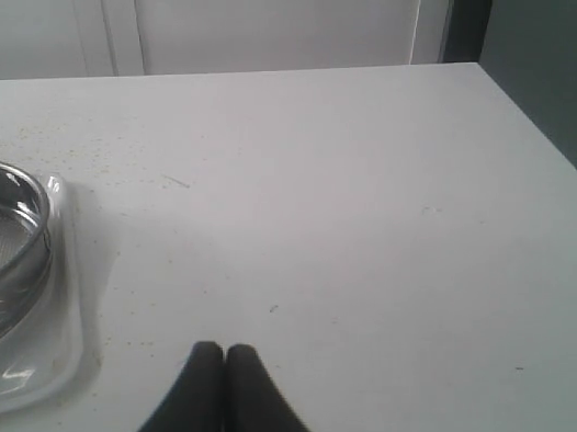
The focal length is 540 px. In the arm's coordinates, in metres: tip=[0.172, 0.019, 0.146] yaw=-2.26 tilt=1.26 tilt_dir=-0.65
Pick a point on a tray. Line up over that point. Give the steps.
Tray: pixel (64, 329)
Going straight down, the gripper lands: below the picture
Error right in the picture ~ -0.117 m
Error up in the picture ~ 0.164 m
Picture right, in the arm's axes = (cos(yaw), sin(yaw)) = (cos(-2.26), sin(-2.26)) = (-0.636, -0.772)
Picture up, in the arm's axes = (-sin(yaw), cos(yaw)) = (0.772, -0.636)
Move = error right * picture right + error up * picture up = -0.117 * (-0.636, -0.772) + 0.164 * (0.772, -0.636) = (0.201, -0.014) m
Goal = tip + move = (0.172, 0.019) + (0.201, -0.014) = (0.373, 0.005) m
Distance to move = sqrt(0.201**2 + (-0.014)**2) = 0.201 m
Lined up to begin with (within 0.02 m)? 0.201 >= 0.02, so no
